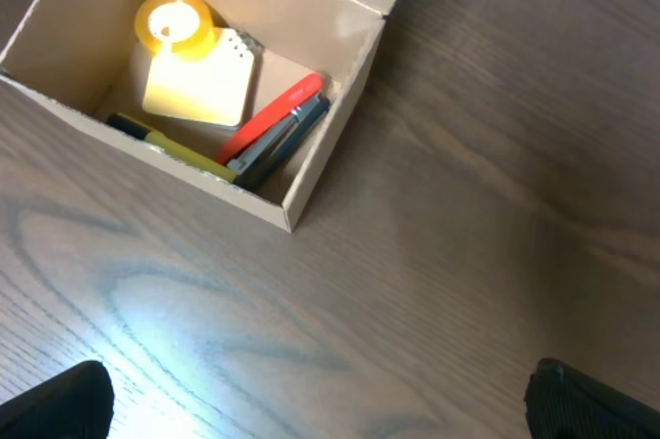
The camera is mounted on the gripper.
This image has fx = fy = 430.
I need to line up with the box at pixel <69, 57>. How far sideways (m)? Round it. left: 0.17 meters
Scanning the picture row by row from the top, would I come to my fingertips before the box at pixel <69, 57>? no
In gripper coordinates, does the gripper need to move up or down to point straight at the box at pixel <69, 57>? up
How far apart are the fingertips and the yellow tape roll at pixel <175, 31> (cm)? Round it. approximately 32 centimeters
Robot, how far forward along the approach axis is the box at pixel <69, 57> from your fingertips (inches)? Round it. approximately 10 inches
